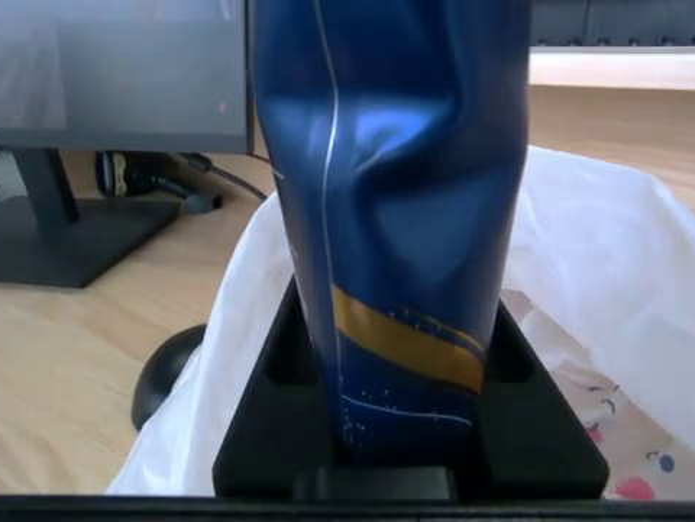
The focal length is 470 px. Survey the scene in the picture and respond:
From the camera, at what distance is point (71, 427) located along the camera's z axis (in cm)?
26.5

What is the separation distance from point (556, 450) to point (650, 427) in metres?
0.22

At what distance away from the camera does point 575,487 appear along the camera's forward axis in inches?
2.48

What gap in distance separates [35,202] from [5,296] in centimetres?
13.8

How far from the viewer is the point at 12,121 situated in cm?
42.7

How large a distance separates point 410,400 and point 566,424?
0.086 feet

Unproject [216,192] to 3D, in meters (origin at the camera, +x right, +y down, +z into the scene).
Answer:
(-0.158, -0.083, 0.571)

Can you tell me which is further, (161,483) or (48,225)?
(48,225)

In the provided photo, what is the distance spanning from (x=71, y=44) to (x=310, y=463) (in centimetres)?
45.8

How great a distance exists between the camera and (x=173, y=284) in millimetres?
405

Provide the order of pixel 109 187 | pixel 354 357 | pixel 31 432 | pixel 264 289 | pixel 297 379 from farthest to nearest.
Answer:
1. pixel 109 187
2. pixel 31 432
3. pixel 264 289
4. pixel 297 379
5. pixel 354 357

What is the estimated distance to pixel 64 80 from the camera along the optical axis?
16.08 inches

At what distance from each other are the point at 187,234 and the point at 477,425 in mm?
464

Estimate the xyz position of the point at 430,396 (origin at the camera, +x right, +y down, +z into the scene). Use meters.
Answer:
(0.011, 0.019, 0.065)

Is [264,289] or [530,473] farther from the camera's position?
[264,289]

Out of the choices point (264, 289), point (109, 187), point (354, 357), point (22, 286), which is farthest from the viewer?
point (109, 187)

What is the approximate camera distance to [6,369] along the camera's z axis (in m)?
0.31

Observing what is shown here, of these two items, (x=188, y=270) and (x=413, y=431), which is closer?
(x=413, y=431)

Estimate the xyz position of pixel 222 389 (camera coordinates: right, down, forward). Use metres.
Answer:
(-0.044, 0.045, 0.166)

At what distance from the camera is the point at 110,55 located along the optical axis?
396mm

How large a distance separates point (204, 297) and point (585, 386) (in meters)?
0.28

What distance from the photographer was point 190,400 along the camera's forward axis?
0.16 m

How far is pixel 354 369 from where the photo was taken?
63mm
